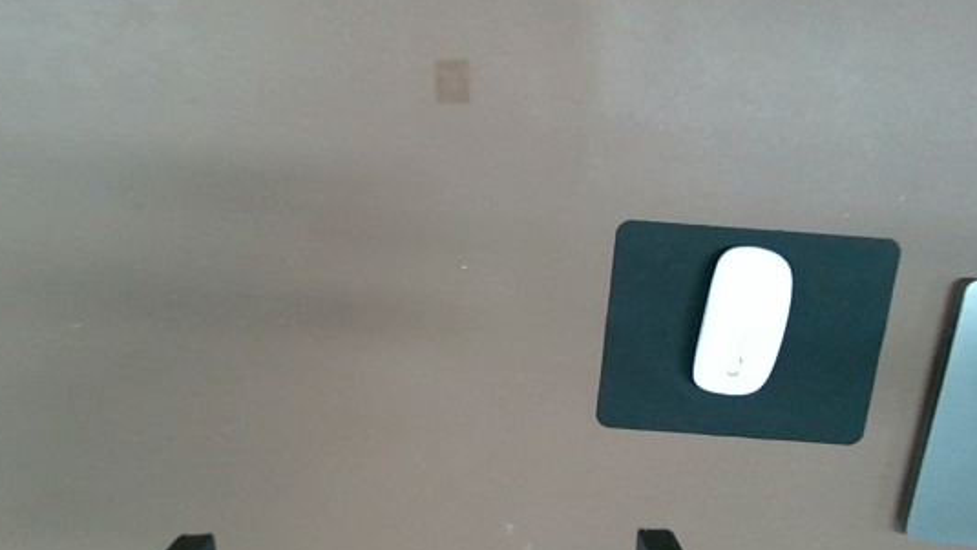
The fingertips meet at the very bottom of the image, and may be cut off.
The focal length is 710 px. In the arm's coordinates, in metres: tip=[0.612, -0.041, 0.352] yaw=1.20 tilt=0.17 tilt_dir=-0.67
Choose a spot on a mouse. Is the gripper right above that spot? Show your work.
Mouse: at (747, 309)
Where the gripper would land: (485, 238)
Error right in the image ≈ 0.190 m
Error up in the image ≈ -0.052 m
Image right, in the arm's axes = (cos(yaw), sin(yaw)) = (cos(1.20), sin(1.20)) = (0.362, 0.932)
Image up, in the arm's axes = (-sin(yaw), cos(yaw)) = (-0.932, 0.362)
Move = error right * image right + error up * image up = 0.190 * (0.362, 0.932) + (-0.052) * (-0.932, 0.362) = (0.117, 0.158) m
New position = tip + move = (0.612, -0.041) + (0.117, 0.158) = (0.729, 0.117) m
Distance to move = sqrt(0.117^2 + 0.158^2) = 0.197 m
Lined up (within 0.02 m)? 0.197 >= 0.02, so no
